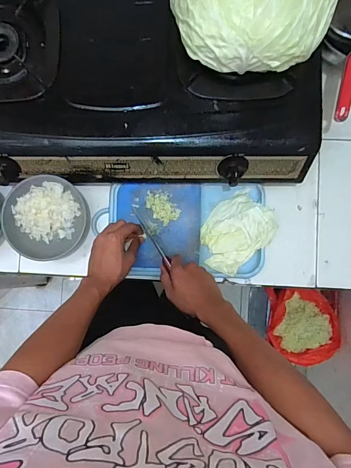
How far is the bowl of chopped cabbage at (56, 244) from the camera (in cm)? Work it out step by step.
Edge pixels: (1, 218), (90, 218)
Real span ~ 17.7 cm
Span in the image = 90 - 1 = 89 px
Focal length ~ 340 px
Distance from the camera = focal length * real span / span in the image = 340 * 17.7 / 89 = 67.6 cm
